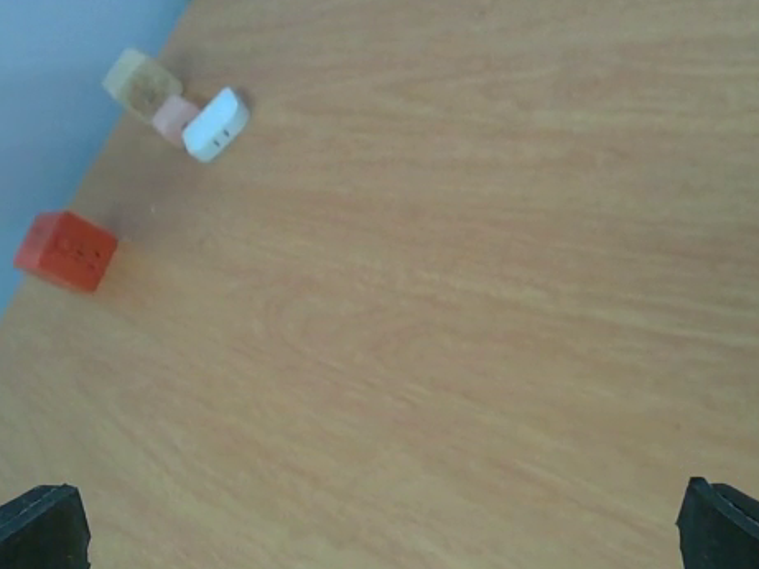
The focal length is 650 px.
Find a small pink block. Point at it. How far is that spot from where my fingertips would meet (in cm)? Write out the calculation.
Where the fingertips would meet: at (381, 518), depth ≈ 9.5 cm
Small pink block: at (175, 112), depth ≈ 61.6 cm
Forward = object depth - fingertip depth = 61.6 - 9.5 = 52.1 cm
Right of the fingertips ≈ -19.3 cm
Down from the fingertips ≈ -20.3 cm
Distance = √(forward² + right² + down²) = √(52.1² + (-19.3)² + (-20.3)²) = 59.2 cm
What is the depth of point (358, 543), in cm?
32.5
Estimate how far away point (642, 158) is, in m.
0.325
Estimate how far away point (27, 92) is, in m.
0.764
